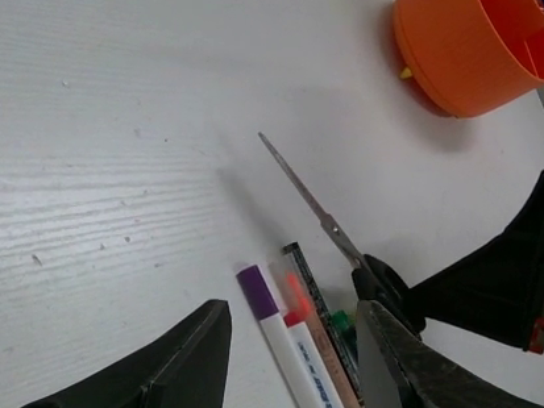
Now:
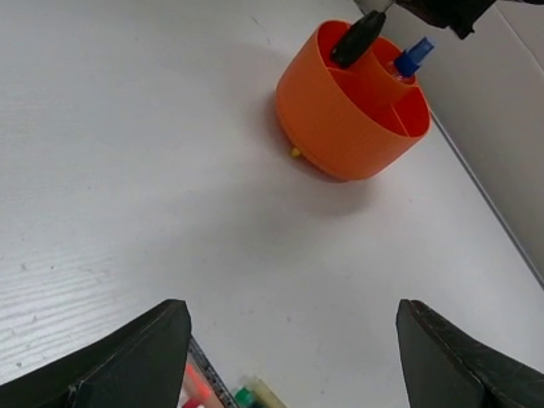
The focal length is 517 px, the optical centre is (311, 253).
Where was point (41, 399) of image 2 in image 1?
on the gripper
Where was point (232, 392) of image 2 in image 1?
[331, 314]
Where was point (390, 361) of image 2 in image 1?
hidden
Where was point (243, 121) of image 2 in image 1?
[357, 28]
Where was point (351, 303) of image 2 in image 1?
[442, 245]
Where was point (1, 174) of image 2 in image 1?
[121, 25]
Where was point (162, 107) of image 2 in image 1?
out of view
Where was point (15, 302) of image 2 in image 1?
[127, 169]
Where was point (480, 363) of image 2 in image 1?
on the gripper
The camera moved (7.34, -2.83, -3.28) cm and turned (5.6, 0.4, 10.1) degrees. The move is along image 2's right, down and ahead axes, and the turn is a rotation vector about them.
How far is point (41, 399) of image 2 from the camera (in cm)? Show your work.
Match in image 1: it moves with the camera, so can't triangulate
Estimated depth ≈ 7.8 cm
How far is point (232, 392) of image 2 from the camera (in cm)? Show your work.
Match in image 1: (331, 314)
Lens distortion: small
Corrected for the turn = (331, 314) rotated by (-5.6, -0.4, -10.1) degrees = (343, 361)
Shift in x = 343 - 232 = 111 px
Pixels from centre = 343 - 311 = 32 px
Depth = (focal length · move right - pixels from centre · move ahead) / shift = (517 · 7.34 - 32 · (-3.28)) / 111 = (3794.78 - (-104.96)) / 111 = 3899.74 / 111 = 35.1 cm
